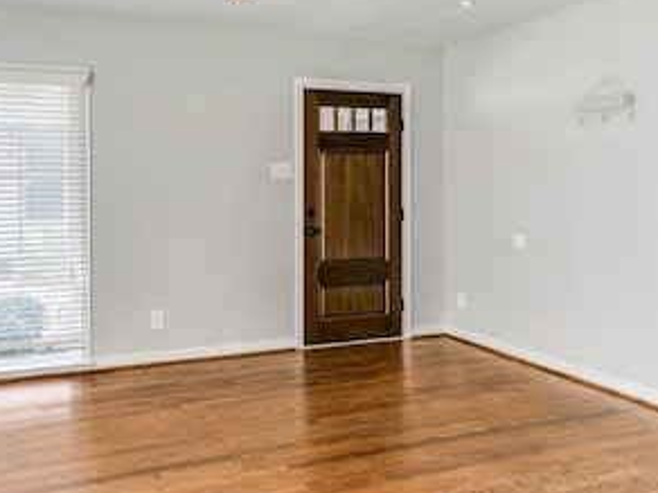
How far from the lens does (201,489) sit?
2.74 meters

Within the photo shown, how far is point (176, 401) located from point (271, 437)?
74 cm

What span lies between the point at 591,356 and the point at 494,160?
61.3 inches

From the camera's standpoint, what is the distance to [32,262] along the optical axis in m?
3.91

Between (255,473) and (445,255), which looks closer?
(255,473)

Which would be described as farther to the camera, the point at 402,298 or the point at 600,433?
the point at 402,298

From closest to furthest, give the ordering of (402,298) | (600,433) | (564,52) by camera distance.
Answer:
(600,433), (564,52), (402,298)

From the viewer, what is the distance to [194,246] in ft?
14.8

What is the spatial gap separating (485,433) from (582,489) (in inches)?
24.1

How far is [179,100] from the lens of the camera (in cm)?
434

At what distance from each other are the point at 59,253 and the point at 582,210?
3.51 meters

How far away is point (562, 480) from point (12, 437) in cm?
262

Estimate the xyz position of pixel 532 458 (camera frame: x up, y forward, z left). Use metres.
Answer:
(-0.98, 3.33, -0.91)

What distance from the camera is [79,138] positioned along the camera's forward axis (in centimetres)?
397

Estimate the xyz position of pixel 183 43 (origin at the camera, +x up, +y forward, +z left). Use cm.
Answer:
(149, 431, 107)

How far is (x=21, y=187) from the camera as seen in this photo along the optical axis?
12.5 feet

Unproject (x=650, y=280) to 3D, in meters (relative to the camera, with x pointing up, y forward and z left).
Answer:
(-0.16, 4.17, -1.83)

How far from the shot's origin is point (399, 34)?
4922mm

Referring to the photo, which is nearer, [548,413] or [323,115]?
[548,413]

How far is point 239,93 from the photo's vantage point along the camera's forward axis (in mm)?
4581

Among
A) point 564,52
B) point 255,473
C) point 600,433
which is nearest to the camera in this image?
point 255,473

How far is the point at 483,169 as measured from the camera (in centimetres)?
528

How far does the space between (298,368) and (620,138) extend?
8.38 feet
